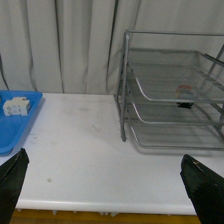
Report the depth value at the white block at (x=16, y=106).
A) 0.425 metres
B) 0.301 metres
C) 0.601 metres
C) 0.601 metres
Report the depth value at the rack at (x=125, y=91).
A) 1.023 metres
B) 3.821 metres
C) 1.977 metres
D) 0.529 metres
D) 0.529 metres
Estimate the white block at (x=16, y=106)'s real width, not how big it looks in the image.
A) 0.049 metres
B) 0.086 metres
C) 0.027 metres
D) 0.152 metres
B) 0.086 metres
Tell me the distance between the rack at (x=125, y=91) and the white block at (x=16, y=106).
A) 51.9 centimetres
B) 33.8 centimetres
B) 33.8 centimetres
